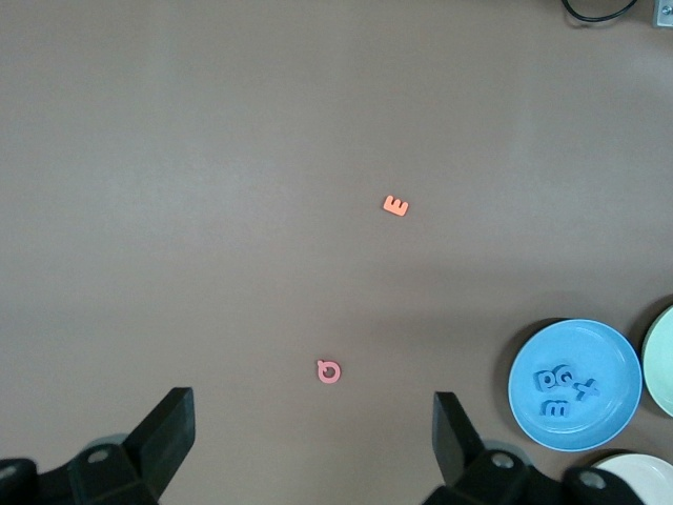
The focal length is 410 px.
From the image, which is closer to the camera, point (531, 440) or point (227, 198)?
point (227, 198)

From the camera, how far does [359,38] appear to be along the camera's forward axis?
0.569 m

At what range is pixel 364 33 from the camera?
56.8 centimetres

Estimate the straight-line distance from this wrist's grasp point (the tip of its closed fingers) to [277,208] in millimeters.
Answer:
445

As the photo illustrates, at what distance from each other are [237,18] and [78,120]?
263 millimetres

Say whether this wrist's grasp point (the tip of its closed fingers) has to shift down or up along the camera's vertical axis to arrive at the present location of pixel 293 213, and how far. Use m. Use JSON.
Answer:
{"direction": "up", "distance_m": 0.125}

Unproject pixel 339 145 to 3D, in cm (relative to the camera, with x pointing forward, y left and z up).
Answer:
(57.8, 0.1, 15.8)

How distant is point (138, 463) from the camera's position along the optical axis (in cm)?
11.2

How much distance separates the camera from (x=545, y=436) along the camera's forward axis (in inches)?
23.80

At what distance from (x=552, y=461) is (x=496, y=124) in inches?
20.35

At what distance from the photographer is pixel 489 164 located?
1.926 feet

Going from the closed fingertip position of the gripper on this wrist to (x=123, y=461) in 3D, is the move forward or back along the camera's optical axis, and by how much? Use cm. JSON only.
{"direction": "back", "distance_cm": 6.1}

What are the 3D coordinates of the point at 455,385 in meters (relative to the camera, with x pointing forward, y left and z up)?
(0.609, -0.174, -0.193)

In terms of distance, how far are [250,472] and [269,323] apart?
0.757ft

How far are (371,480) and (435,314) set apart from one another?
0.893ft

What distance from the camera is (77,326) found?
0.585 metres

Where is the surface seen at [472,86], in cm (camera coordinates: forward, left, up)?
(57.8, -19.0, 24.3)

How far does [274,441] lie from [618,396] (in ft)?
1.703

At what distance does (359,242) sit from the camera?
58.9 cm

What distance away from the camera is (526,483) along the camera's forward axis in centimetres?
9.8

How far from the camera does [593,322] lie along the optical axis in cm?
58.3

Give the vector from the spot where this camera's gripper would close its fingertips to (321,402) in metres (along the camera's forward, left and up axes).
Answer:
(0.440, 0.017, -0.154)

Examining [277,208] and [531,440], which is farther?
[531,440]

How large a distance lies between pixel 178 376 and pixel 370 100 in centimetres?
48.6
